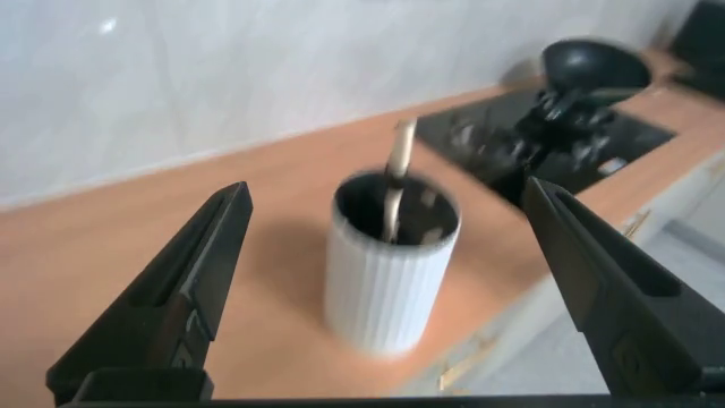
Which object has the greater depth, point <716, 266> or point <600, 193>? Tell me briefly.
Point <716, 266> is the more distant one.

Let me know the depth of point <642, 31>. Tell me briefly.
I'd say 1.546 m.

Please tell me the depth of point <27, 252> as seen from the camera. Tell me briefly.
Roughly 0.545 m from the viewpoint.

Who's farther from the camera here, point <638, 69> or point <107, 186>? Tell me briefly.
Point <638, 69>, I'd say.

What distance is point <572, 149> from the camera at? Tell me briefly.
It's about 0.959 m away.

how far is point <27, 252> from point <572, 149> in real life
Tell me briefly.
1.155 m

